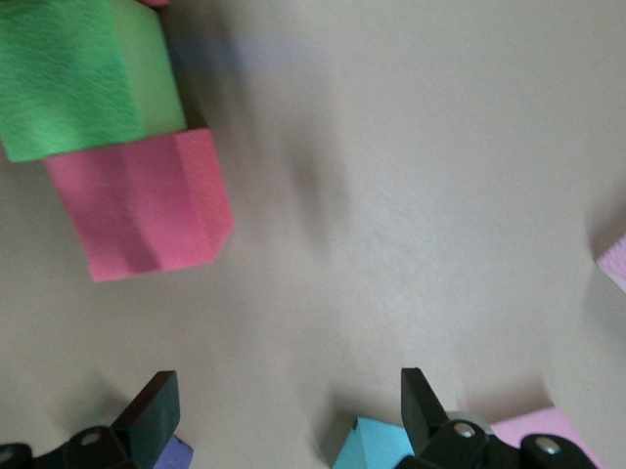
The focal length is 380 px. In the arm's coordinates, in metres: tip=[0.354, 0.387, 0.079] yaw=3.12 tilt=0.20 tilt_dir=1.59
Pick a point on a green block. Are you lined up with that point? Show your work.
Green block: pixel (88, 82)
Where the gripper would land: (295, 287)
Offset right in the image: about -0.076 m
Offset up in the image: about 0.120 m
Image right, in the arm's axes = (cos(yaw), sin(yaw)) = (cos(3.12), sin(3.12)) = (-1.000, 0.022)
Image up, in the arm's axes = (-sin(yaw), cos(yaw)) = (-0.022, -1.000)
Move = offset right * image right + offset up * image up = -0.076 * (-1.000, 0.022) + 0.120 * (-0.022, -1.000) = (0.073, -0.122) m
Goal = tip + move = (0.354, 0.387) + (0.073, -0.122) = (0.427, 0.265) m
Distance to move = sqrt(0.073^2 + (-0.122)^2) = 0.142 m
Lined up (within 0.02 m)? 0.142 >= 0.02, so no
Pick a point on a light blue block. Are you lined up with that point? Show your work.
Light blue block: pixel (377, 445)
Where the gripper would land: (295, 287)
Offset right in the image: about 0.053 m
Offset up in the image: about -0.112 m
Image right, in the arm's axes = (cos(yaw), sin(yaw)) = (cos(3.12), sin(3.12)) = (-1.000, 0.022)
Image up, in the arm's axes = (-sin(yaw), cos(yaw)) = (-0.022, -1.000)
Move = offset right * image right + offset up * image up = 0.053 * (-1.000, 0.022) + (-0.112) * (-0.022, -1.000) = (-0.051, 0.113) m
Goal = tip + move = (0.354, 0.387) + (-0.051, 0.113) = (0.303, 0.500) m
Distance to move = sqrt((-0.051)^2 + 0.113^2) = 0.124 m
Lined up (within 0.02 m)? 0.124 >= 0.02, so no
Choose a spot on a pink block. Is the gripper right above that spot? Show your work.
Pink block: pixel (147, 204)
Where the gripper would land: (295, 287)
Offset right in the image: about -0.061 m
Offset up in the image: about 0.071 m
Image right, in the arm's axes = (cos(yaw), sin(yaw)) = (cos(3.12), sin(3.12)) = (-1.000, 0.022)
Image up, in the arm's axes = (-sin(yaw), cos(yaw)) = (-0.022, -1.000)
Move = offset right * image right + offset up * image up = -0.061 * (-1.000, 0.022) + 0.071 * (-0.022, -1.000) = (0.059, -0.072) m
Goal = tip + move = (0.354, 0.387) + (0.059, -0.072) = (0.413, 0.315) m
Distance to move = sqrt(0.059^2 + (-0.072)^2) = 0.093 m
Lined up (within 0.02 m)? 0.093 >= 0.02, so no
